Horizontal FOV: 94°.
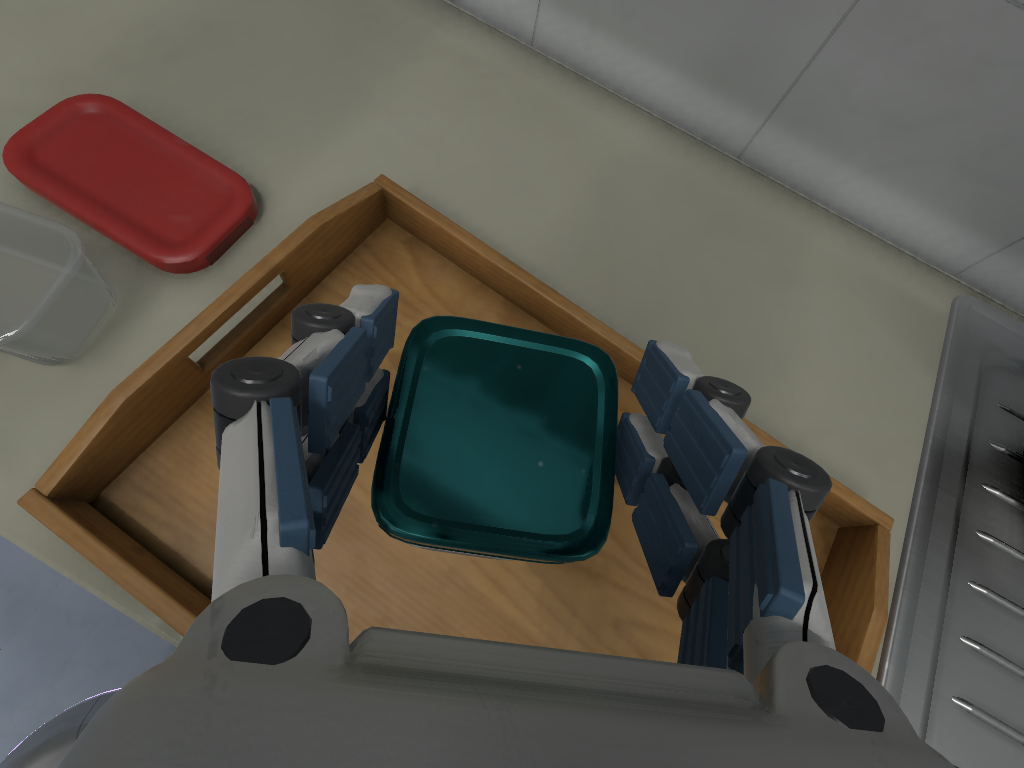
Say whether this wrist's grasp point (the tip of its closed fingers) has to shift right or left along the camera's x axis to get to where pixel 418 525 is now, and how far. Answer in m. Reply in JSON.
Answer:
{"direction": "left", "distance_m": 0.028}

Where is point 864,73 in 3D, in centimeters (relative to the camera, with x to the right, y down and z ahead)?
(29.0, -25.5, 39.3)

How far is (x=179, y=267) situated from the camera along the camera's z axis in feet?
1.186

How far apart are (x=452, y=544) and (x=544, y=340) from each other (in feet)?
0.245

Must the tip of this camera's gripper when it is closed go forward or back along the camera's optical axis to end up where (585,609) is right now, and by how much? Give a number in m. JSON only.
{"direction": "forward", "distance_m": 0.174}

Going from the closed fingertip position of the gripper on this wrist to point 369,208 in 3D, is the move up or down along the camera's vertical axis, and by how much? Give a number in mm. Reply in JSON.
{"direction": "up", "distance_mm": 142}

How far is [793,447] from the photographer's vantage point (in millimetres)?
398

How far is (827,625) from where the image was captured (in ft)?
0.228

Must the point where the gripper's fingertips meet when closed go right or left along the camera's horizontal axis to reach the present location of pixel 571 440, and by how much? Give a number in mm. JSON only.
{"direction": "right", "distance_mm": 19}

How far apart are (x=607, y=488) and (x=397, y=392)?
0.074 meters

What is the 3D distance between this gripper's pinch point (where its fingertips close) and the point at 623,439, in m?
0.043

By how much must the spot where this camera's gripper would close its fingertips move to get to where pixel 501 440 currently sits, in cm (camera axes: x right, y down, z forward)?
(-0.4, 1.3, 0.6)

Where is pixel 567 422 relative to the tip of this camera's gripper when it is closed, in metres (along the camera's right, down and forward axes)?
(0.018, 0.007, 0.012)

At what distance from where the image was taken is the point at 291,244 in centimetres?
32.4

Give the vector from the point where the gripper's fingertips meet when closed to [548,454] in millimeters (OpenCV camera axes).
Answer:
(12, 17, 7)

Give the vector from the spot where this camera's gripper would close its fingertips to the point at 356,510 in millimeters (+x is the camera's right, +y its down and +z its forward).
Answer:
(-105, 80, 173)

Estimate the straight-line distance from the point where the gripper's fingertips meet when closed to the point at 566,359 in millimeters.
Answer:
31

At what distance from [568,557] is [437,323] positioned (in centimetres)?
8.7

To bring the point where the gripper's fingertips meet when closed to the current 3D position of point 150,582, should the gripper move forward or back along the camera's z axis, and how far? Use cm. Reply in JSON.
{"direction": "forward", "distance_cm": 11.2}

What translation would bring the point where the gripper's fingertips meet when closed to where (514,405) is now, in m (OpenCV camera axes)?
(0.001, 0.002, 0.011)
